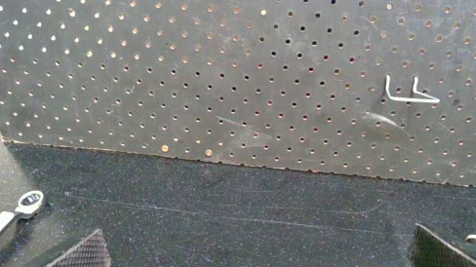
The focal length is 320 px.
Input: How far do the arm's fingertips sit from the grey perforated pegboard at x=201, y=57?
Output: Around 26.1 cm
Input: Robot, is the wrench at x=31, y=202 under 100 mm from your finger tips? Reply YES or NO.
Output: NO
